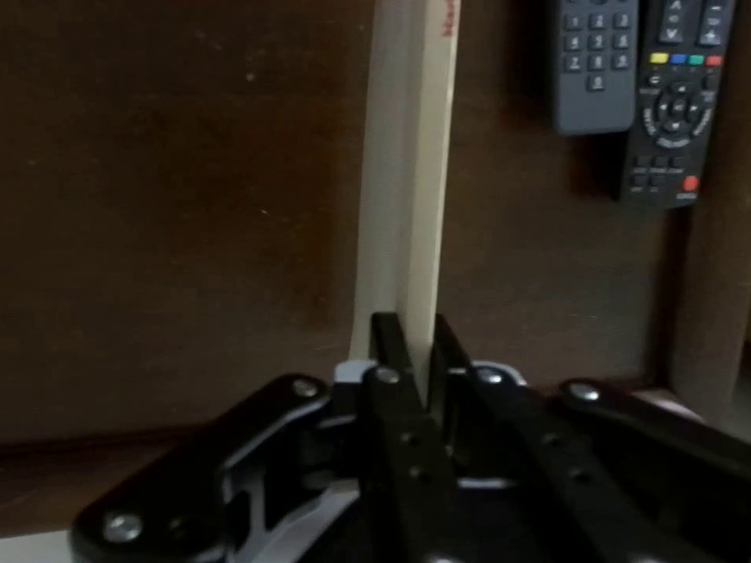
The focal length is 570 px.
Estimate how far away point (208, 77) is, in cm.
27.5
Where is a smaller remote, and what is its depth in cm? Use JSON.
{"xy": [593, 37], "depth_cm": 27.8}
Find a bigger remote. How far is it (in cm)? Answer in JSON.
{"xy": [687, 28], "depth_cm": 28.5}
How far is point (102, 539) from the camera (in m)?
0.081
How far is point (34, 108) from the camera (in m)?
0.265
